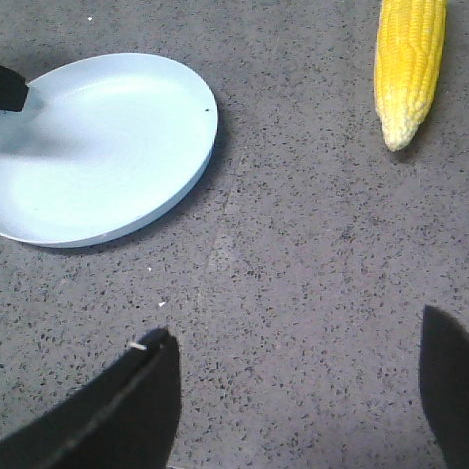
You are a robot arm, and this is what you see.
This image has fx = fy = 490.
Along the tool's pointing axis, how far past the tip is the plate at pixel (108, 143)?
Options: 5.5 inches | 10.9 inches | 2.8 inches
10.9 inches
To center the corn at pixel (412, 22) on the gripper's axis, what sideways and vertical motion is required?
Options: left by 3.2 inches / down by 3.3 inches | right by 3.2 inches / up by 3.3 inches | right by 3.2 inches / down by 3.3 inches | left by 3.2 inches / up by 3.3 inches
right by 3.2 inches / up by 3.3 inches
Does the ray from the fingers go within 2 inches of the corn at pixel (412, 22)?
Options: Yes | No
No
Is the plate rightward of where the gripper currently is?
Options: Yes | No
No
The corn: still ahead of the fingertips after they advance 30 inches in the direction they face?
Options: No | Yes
No
